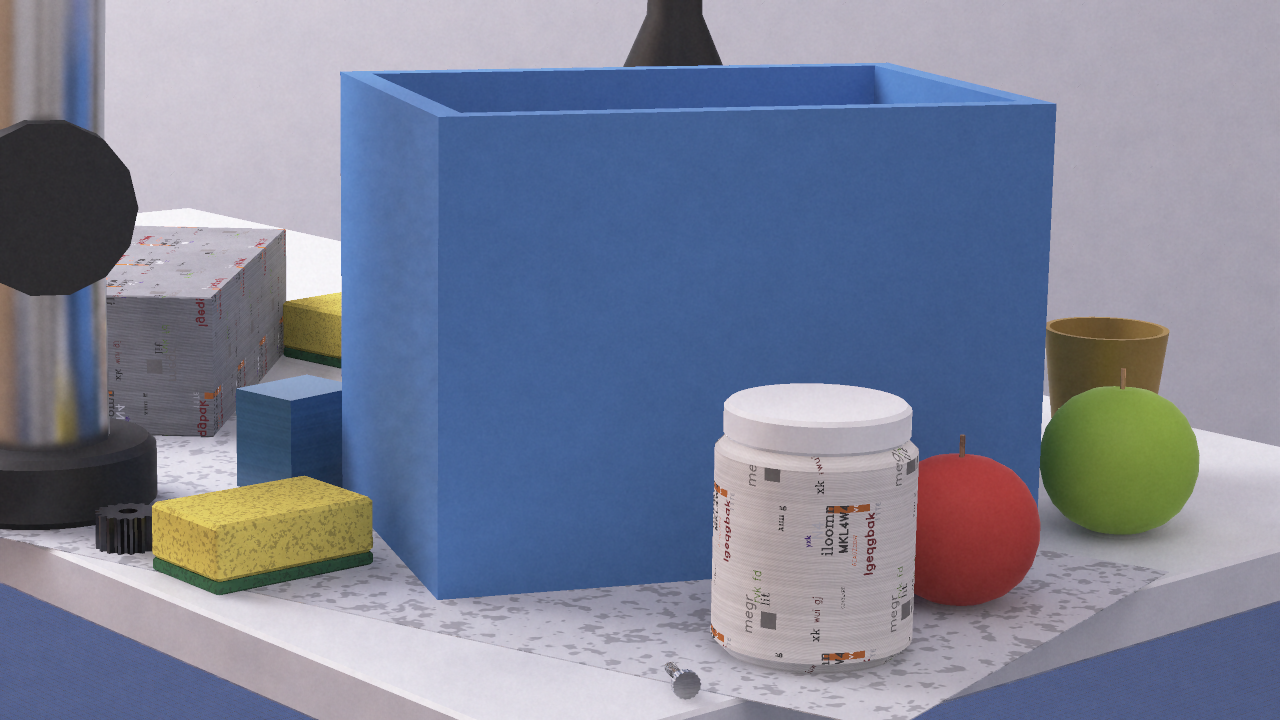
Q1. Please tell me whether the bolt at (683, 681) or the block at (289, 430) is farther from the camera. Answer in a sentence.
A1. Of the pair the bolt at (683, 681) and the block at (289, 430), the one farther out is the block.

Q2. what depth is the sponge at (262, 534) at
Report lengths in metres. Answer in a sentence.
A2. The camera depth at the sponge at (262, 534) is 1.28 m.

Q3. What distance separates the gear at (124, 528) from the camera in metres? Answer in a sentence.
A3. In camera coordinates, the gear at (124, 528) has a depth of 1.34 m.

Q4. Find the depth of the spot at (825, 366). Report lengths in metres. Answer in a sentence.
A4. The range from the camera to the spot at (825, 366) is 1.31 m.

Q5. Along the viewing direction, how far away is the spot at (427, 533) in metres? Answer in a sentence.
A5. The depth of the spot at (427, 533) is 1.28 m.

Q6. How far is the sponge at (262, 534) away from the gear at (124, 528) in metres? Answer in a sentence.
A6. The gear at (124, 528) lies at a distance from the sponge at (262, 534) of about 0.09 m.

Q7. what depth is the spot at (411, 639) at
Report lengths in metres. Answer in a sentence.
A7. The camera depth at the spot at (411, 639) is 1.21 m.

